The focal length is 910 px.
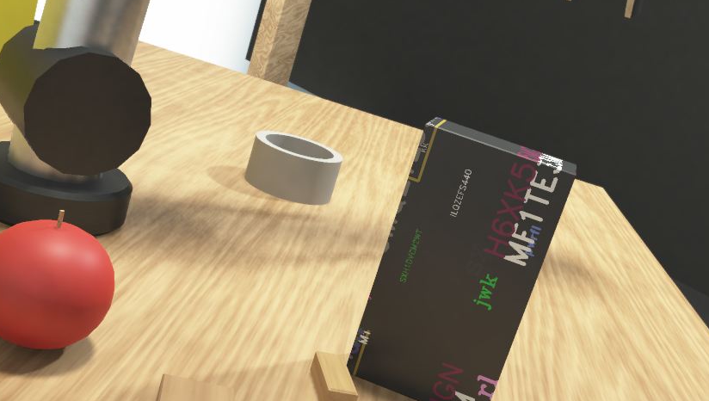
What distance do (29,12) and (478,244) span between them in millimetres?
1286

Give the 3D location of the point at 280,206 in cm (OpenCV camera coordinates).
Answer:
(-7.4, 0.6, 90.6)

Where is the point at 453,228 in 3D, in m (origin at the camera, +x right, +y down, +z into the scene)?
(0.062, 0.017, 0.560)

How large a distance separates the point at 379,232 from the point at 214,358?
0.386 meters

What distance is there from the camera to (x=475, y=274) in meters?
0.563

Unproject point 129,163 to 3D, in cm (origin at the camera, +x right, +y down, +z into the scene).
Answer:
(-22.2, -3.7, 89.5)

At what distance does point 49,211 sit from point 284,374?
0.222 metres

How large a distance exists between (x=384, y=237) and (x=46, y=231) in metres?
0.464

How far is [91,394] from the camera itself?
481 millimetres

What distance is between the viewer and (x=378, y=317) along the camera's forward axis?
22.97 inches

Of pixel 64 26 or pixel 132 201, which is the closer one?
pixel 64 26

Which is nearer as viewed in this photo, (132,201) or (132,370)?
(132,370)

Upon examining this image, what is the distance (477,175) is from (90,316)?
239 millimetres

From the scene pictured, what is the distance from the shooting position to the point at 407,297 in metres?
0.576

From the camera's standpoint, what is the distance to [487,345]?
0.569 m

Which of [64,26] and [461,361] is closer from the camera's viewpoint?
[461,361]

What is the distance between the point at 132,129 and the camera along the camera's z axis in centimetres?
67.4

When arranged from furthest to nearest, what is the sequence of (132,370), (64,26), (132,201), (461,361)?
(132,201) > (64,26) > (461,361) > (132,370)

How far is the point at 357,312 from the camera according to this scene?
702 millimetres

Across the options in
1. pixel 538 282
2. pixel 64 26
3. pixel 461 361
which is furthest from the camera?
pixel 538 282

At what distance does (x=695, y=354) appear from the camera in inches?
33.60

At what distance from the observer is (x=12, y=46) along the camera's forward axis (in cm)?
68.8

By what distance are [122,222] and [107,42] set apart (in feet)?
0.476
